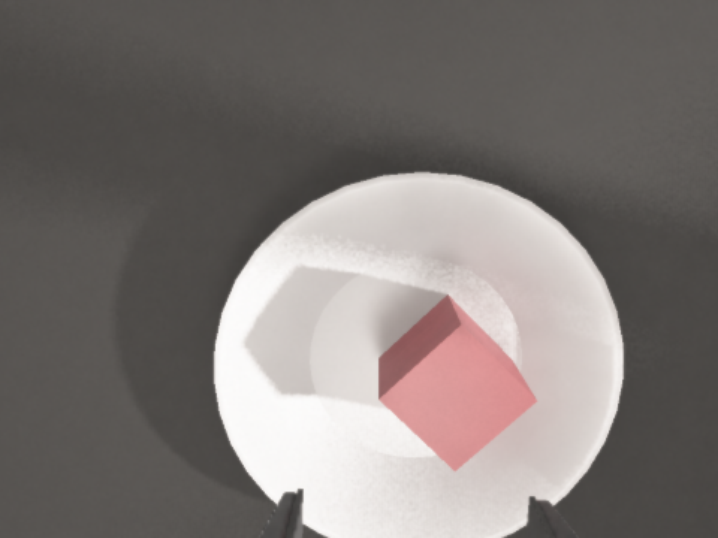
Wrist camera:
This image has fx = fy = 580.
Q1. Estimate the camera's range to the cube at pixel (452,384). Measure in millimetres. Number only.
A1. 188

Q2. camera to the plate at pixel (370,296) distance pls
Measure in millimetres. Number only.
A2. 221

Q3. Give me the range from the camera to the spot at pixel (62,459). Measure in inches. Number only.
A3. 9.6

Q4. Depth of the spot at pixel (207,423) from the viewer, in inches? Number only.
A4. 9.4

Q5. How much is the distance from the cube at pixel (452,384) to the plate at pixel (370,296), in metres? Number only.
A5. 0.050

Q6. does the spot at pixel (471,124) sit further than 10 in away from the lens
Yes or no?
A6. no

